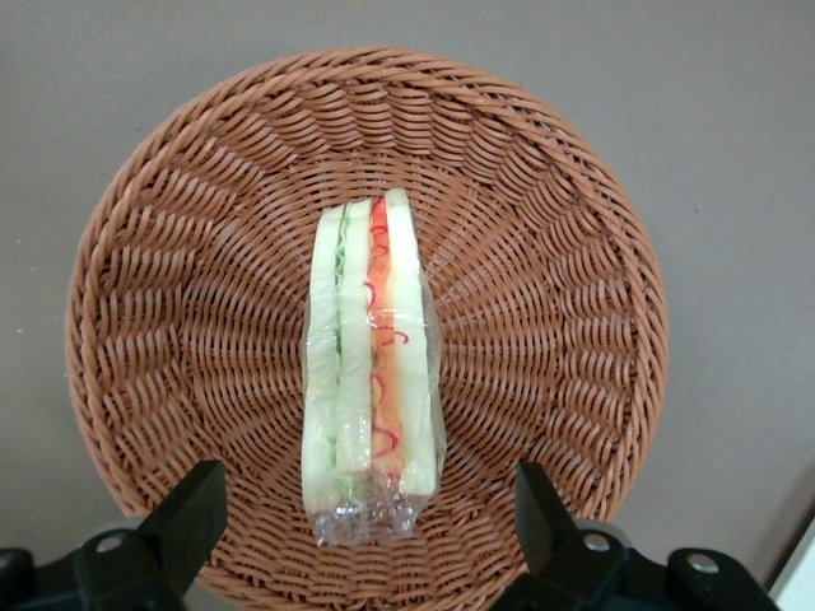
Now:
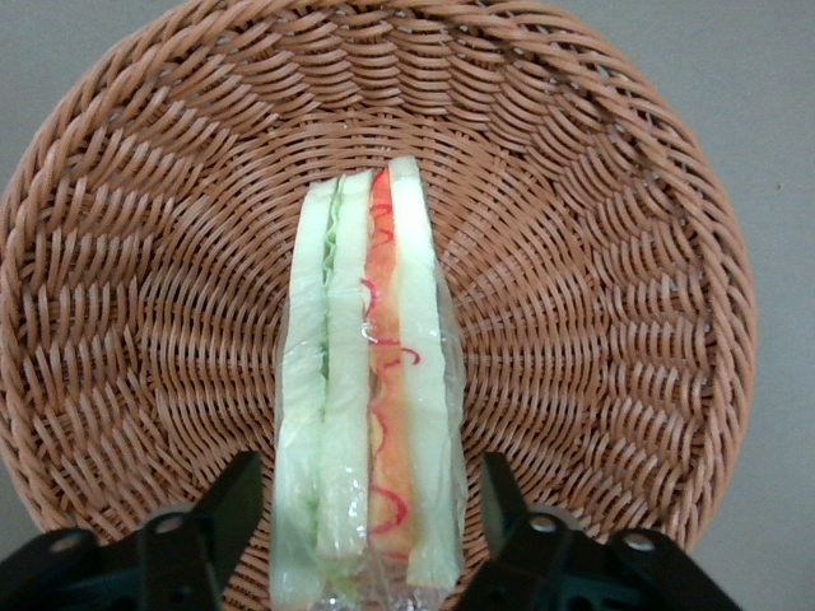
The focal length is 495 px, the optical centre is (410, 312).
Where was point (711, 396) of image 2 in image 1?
[635, 373]
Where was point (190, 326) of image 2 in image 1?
[224, 323]
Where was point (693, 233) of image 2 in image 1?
[617, 247]
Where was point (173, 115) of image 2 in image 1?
[218, 157]
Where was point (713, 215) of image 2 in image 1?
[631, 234]
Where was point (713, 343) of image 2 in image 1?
[636, 331]
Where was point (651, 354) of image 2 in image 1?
[594, 343]
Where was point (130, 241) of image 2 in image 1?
[178, 254]
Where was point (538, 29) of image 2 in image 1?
[496, 96]
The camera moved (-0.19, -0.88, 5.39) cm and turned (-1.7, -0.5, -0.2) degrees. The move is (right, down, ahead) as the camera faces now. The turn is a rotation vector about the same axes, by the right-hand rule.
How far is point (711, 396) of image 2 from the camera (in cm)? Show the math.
Match in image 1: (635, 373)
Lens distortion: small
Corrected for the turn = (635, 373) rotated by (1.7, 0.5, 0.2) degrees = (639, 359)
Parallax in x = 639 - 711 = -72 px
Pixels from centre = 639 - 410 = 229 px
Depth = (focal length * move right - pixels from centre * move ahead) / parallax = (495 * (-0.19) - 229 * 5.39) / (-72) = (-94.05 - 1234.31) / (-72) = -1328.36 / (-72) = 18.4 cm
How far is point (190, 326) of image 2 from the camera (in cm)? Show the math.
Match in image 1: (224, 323)
Lens distortion: small
Corrected for the turn = (224, 323) rotated by (1.7, 0.5, 0.2) degrees = (229, 308)
Parallax in x = 229 - 190 = 39 px
Pixels from centre = 229 - 410 = -181 px
Depth = (focal length * move right - pixels from centre * move ahead) / parallax = (495 * (-0.19) - (-181) * 5.39) / 39 = (-94.05 - (-975.59)) / 39 = 881.54 / 39 = 22.6 cm
